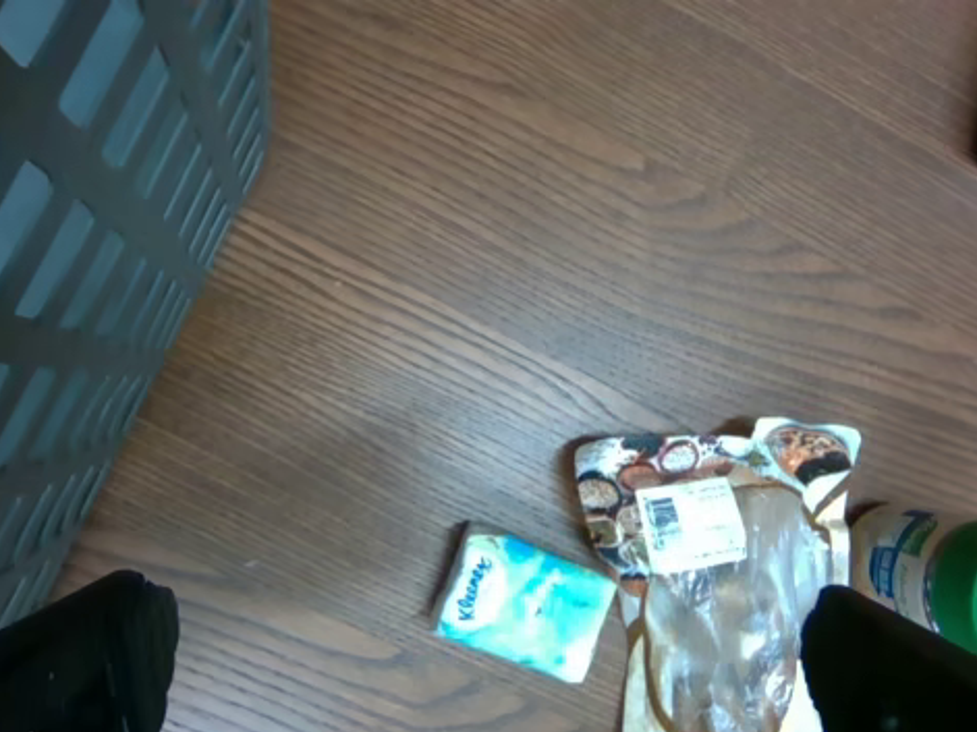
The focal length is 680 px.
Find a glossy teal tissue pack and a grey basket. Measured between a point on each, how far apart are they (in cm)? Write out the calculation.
Glossy teal tissue pack: at (523, 602), depth ~ 30.9 cm
Grey basket: at (44, 125), depth ~ 12.4 cm
Offset across the image ~ 18.1 cm
Depth offset = 30.9 - 12.4 = 18.5 cm
Total distance = sqrt(offset across the image**2 + depth offset**2) = sqrt(18.1**2 + 18.5**2) = 25.9 cm
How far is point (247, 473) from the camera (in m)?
0.32
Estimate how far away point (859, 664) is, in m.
0.08
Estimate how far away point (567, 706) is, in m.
0.34
